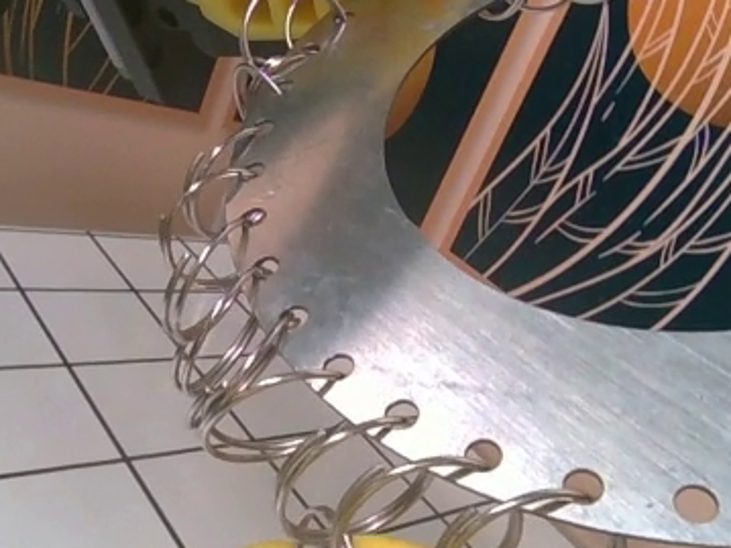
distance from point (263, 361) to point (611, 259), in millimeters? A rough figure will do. 565 millimetres
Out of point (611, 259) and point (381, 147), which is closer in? Point (381, 147)
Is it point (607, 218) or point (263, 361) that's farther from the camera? Point (607, 218)
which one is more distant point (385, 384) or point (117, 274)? Point (117, 274)
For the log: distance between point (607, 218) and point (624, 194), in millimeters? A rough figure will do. 22 millimetres
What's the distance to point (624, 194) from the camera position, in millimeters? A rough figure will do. 635 millimetres
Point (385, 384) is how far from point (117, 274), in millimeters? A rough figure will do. 627 millimetres
